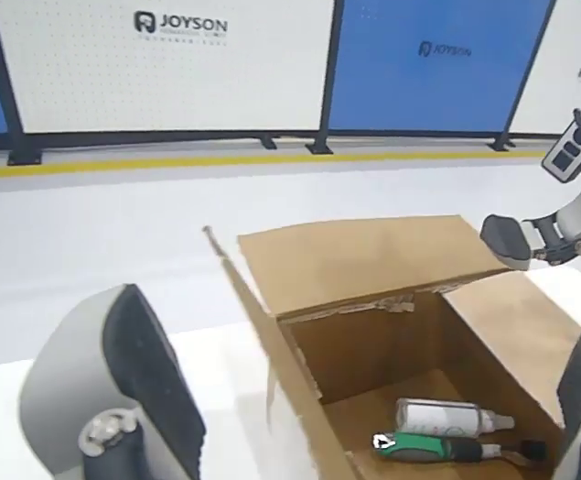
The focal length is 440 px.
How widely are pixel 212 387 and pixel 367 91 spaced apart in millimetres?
2517

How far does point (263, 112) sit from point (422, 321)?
230.5 centimetres

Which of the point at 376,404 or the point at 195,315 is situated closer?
the point at 376,404

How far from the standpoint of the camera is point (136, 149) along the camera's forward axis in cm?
258.3

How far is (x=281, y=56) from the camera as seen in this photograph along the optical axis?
8.106 feet

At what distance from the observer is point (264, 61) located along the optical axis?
2.46 m

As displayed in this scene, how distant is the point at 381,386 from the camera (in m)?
0.52

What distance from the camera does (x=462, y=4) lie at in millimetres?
2571

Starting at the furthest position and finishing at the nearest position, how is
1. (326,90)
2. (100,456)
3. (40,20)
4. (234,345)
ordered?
(326,90)
(40,20)
(234,345)
(100,456)

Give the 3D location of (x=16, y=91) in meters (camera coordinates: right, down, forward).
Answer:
(-1.205, -0.648, 2.183)

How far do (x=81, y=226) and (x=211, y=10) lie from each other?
3.857ft

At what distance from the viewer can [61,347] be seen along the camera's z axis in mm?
90

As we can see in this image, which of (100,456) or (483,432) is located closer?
(100,456)

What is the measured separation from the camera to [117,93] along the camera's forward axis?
2344 mm

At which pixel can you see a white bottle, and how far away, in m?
(450,417), 0.447 m

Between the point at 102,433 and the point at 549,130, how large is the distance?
4017 mm

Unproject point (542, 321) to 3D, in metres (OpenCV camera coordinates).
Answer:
(0.263, 0.084, 0.420)

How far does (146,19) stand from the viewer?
2205mm
